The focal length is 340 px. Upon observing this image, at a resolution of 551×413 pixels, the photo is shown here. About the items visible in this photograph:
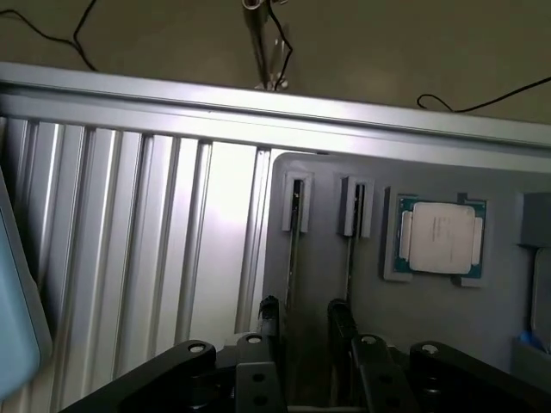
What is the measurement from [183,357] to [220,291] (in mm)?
137

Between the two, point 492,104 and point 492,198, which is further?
point 492,104

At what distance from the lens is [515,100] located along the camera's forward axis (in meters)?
1.10

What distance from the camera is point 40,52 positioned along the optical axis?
3.689 ft

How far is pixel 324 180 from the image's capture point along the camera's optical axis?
0.22 meters

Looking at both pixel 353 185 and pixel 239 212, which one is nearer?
pixel 353 185

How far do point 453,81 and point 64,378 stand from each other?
1263 millimetres

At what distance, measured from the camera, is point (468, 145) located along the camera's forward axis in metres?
0.23

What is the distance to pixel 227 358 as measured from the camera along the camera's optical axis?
0.10 m

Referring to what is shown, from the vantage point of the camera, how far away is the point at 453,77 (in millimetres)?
1105

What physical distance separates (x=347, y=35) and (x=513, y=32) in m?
0.55

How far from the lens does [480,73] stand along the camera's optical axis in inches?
43.49

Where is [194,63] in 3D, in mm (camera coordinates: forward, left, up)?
(1112, 266, 486)

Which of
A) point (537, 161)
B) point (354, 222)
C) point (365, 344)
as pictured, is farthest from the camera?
point (537, 161)

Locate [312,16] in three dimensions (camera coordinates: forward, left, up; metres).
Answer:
(1.112, -0.126, 0.641)

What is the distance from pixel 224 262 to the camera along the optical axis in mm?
230

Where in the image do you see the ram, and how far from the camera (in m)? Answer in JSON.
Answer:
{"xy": [292, 250], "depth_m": 0.215}

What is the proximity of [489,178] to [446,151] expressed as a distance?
1.23 inches
